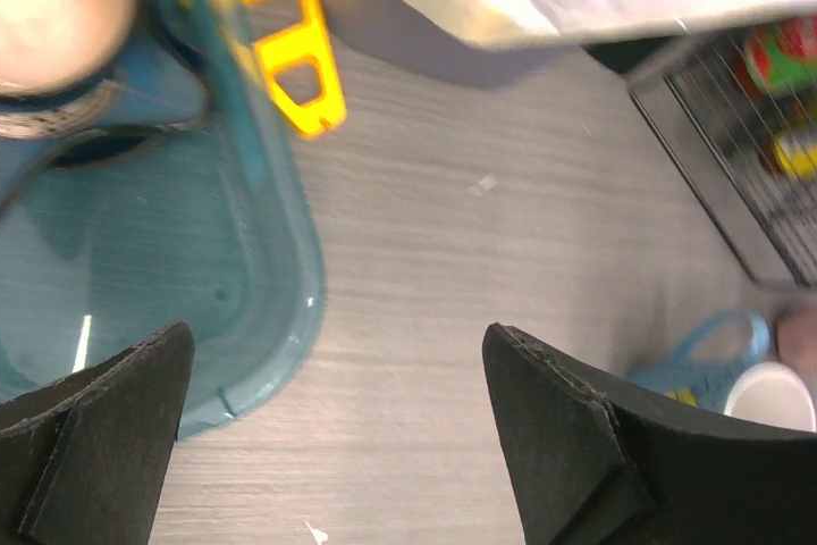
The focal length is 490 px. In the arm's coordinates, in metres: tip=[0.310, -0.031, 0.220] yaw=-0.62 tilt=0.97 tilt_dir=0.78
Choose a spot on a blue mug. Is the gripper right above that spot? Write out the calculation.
Blue mug: at (693, 380)
Where the gripper would land: (291, 323)
Error right in the picture ≈ 0.287 m
Error up in the picture ≈ -0.043 m
Picture right, in the arm's axes = (cos(yaw), sin(yaw)) = (cos(-0.62), sin(-0.62)) = (0.814, -0.581)
Picture up, in the arm's axes = (-sin(yaw), cos(yaw)) = (0.581, 0.814)
Move = error right · picture right + error up · picture up = 0.287 · (0.814, -0.581) + (-0.043) · (0.581, 0.814) = (0.209, -0.202) m
Target = tip + move = (0.310, -0.031) + (0.209, -0.202) = (0.519, -0.233) m
Length of the move = √(0.209² + (-0.202)²) = 0.291 m
Lined up (within 0.02 m)? 0.291 ≥ 0.02, so no
